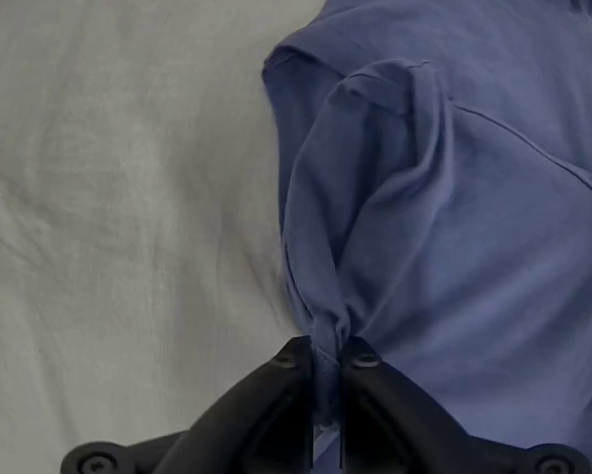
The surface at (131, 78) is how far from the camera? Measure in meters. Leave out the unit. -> 0.147
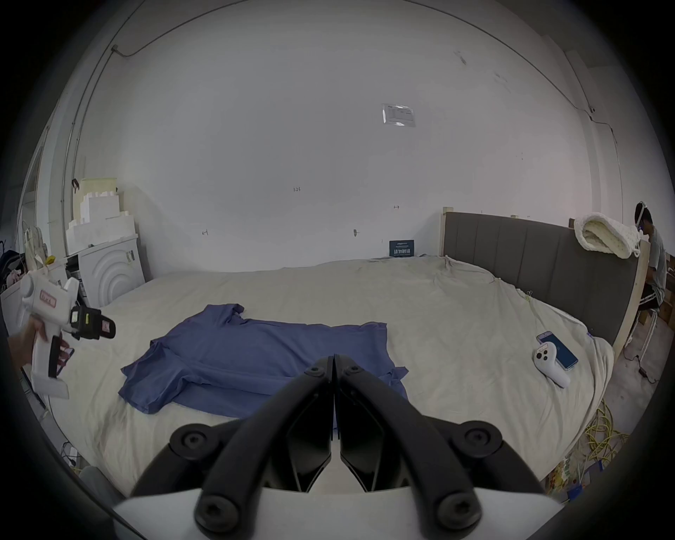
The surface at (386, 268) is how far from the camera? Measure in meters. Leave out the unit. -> 1.009
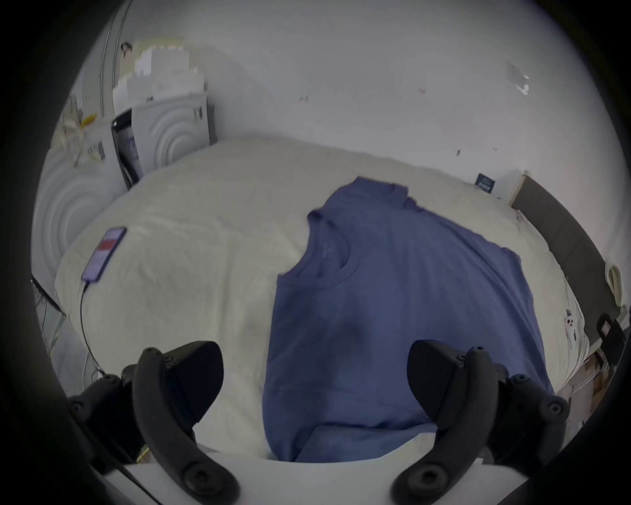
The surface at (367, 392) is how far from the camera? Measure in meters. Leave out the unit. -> 0.170
